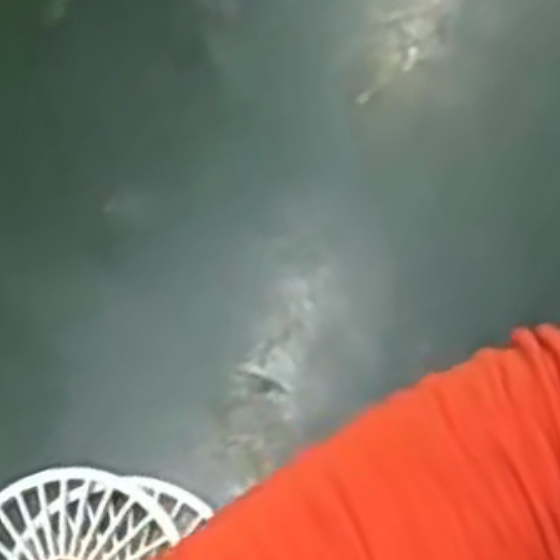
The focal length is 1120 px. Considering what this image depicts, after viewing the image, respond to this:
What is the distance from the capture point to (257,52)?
469 millimetres

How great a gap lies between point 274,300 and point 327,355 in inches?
1.17

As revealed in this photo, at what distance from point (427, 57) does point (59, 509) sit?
24.0 cm

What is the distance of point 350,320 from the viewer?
1.437 ft

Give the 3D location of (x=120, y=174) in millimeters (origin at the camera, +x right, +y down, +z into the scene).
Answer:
(-65, -43, 449)

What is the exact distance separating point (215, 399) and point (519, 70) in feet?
0.625

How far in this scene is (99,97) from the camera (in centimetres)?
45.3

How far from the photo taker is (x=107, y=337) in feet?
1.427

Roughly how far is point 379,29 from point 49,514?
243 mm

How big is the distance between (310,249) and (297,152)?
0.140 ft

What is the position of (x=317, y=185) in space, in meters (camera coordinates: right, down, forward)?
(0.015, -0.039, 0.460)

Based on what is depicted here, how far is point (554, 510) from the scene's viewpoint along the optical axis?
304 millimetres

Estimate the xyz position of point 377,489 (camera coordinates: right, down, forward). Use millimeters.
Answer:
(25, 54, 302)

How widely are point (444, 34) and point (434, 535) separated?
0.255 m

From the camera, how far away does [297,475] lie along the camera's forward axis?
31.0 cm

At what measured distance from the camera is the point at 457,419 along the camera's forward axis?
317 millimetres

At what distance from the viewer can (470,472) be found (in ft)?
0.996

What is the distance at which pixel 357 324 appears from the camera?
0.438 meters
